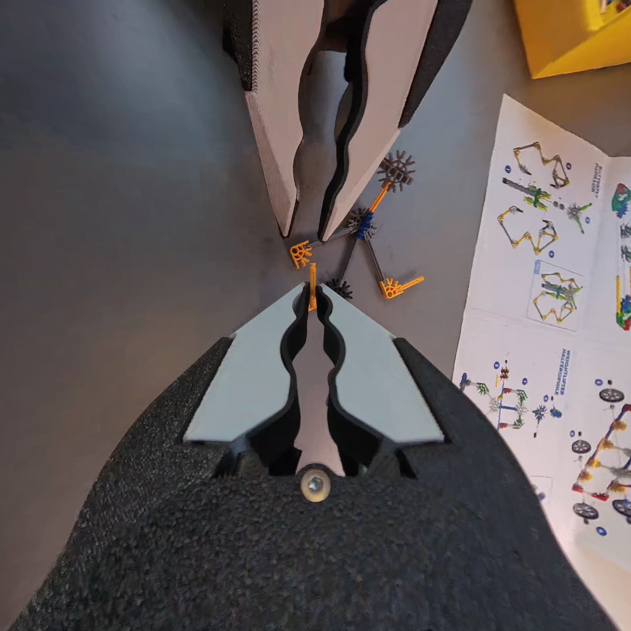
Query: Find the distance between the point at (x=54, y=207) and the point at (x=52, y=512). Report lengths in mm. Answer in JSON.
Result: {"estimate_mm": 162}
Query: Between the point at (x=564, y=469) and the point at (x=91, y=267), which is nearer the lens? Answer in JSON.
Result: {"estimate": "point at (x=91, y=267)"}
Query: Distance to the point at (x=54, y=207) exceeds distance to the point at (x=246, y=41) by how much in mm? Answer in JSON.
Result: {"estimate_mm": 43}
Query: Is the point at (x=52, y=512) nearer the camera than the point at (x=550, y=262), or is it the reverse? Answer in JSON.
Result: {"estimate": "point at (x=52, y=512)"}
Query: What depth does the camera see the point at (x=576, y=246) at in mm? Answer in JSON.
Result: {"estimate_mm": 255}
Query: Could you work out the distance between the point at (x=576, y=246) and the point at (x=246, y=41) in mm? Answer in JSON.
Result: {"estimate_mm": 320}
